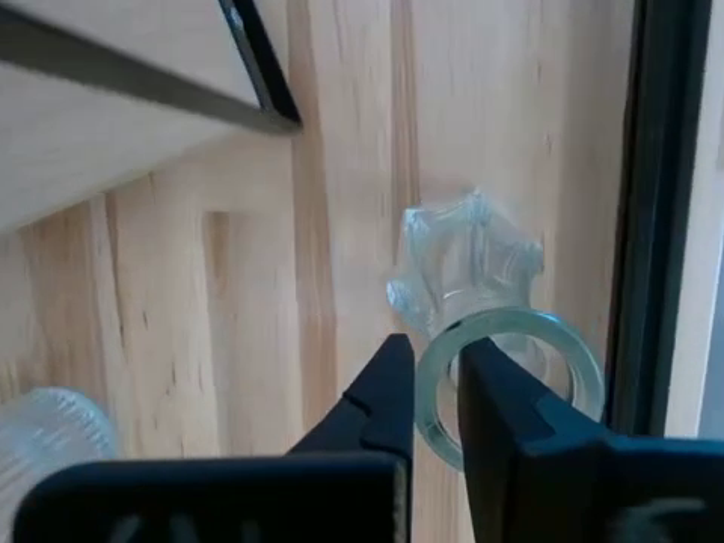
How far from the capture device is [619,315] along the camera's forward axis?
0.669ft

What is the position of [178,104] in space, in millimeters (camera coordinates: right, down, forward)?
(-42, -38, 113)

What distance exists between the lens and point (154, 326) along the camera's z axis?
24.2 cm

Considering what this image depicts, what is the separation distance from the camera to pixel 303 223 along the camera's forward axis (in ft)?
0.72

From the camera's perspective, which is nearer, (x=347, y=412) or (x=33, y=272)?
(x=347, y=412)

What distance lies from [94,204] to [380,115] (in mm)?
140

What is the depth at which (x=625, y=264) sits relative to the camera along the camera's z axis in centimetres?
20.0

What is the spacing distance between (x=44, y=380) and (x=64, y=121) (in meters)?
0.15

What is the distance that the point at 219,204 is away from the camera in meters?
0.22

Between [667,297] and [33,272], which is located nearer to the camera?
[667,297]

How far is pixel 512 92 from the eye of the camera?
0.20 metres

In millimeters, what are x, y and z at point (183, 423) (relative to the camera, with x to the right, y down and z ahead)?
(-90, 77, 251)

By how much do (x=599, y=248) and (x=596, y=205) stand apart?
18 millimetres

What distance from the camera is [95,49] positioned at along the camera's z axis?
0.261ft

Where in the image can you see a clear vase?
[469,282]

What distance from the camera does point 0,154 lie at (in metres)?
0.18

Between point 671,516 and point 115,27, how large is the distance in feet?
0.65

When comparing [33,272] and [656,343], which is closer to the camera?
[656,343]
